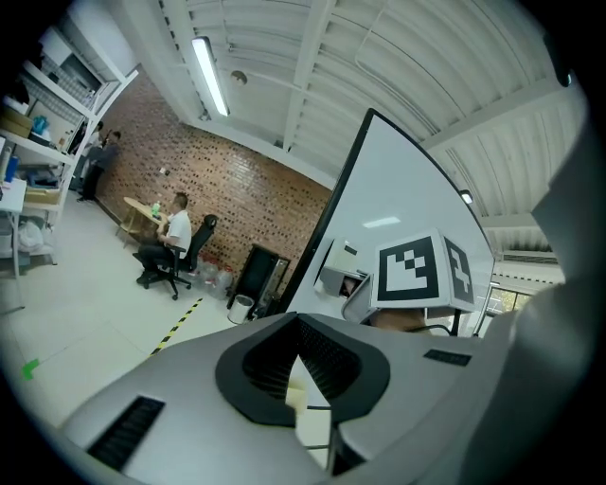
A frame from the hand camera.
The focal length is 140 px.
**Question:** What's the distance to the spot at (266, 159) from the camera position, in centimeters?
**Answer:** About 242.1 centimeters.

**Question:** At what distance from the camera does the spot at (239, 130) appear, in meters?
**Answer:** About 2.320 meters.

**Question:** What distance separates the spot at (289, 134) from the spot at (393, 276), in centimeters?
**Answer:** About 262.9 centimeters.

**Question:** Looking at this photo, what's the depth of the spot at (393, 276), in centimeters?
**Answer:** About 11.8 centimeters.

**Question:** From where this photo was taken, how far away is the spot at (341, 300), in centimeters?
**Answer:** About 30.8 centimeters.

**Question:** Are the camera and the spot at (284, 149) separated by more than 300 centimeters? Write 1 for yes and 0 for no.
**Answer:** 0

